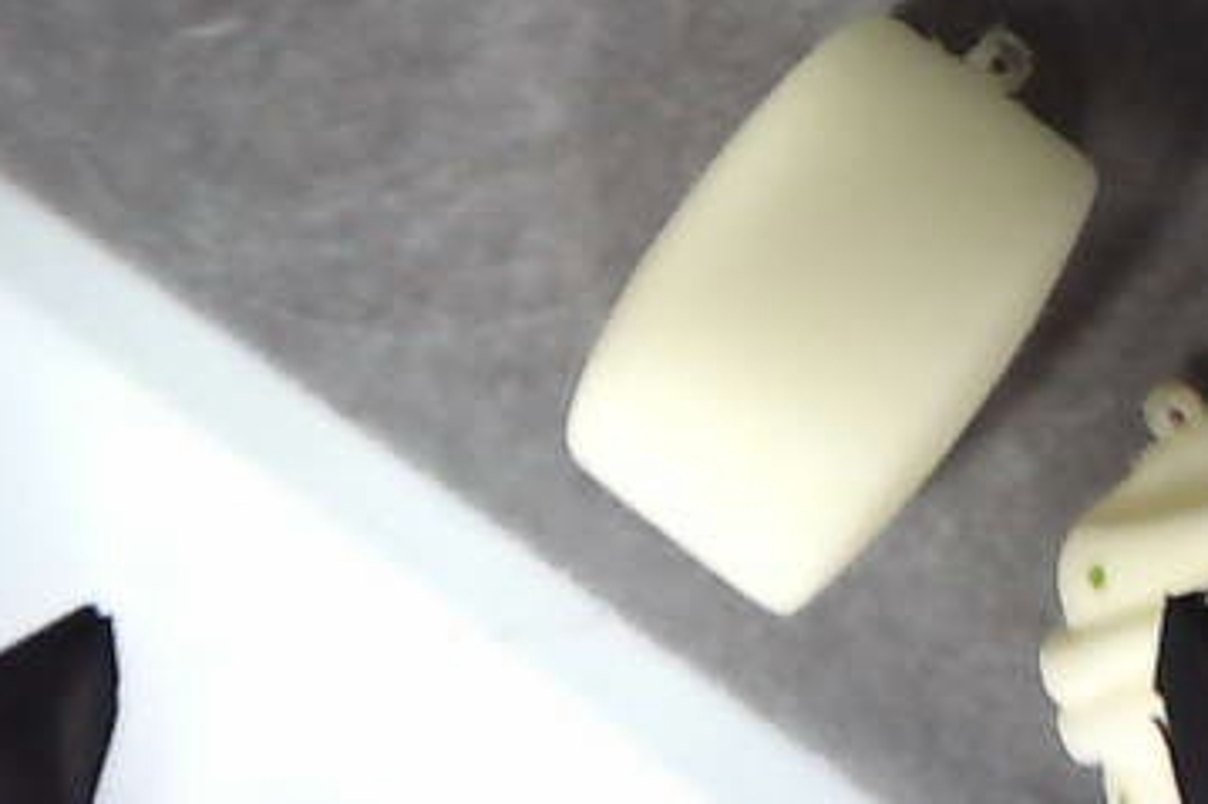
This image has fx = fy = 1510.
- length the smooth loaf-shaped bun at x=846, y=284 please
Use a full sentence.
- Measured end to end, the smooth loaf-shaped bun at x=846, y=284 is approximately 0.067 m.
- Hey, how wide's the smooth loaf-shaped bun at x=846, y=284? Use a full sentence.
- From the image, the width of the smooth loaf-shaped bun at x=846, y=284 is estimated at 0.037 m.
- How far back from the lens is the smooth loaf-shaped bun at x=846, y=284? Use a full sentence.
- In camera coordinates, the smooth loaf-shaped bun at x=846, y=284 has a depth of 0.149 m.
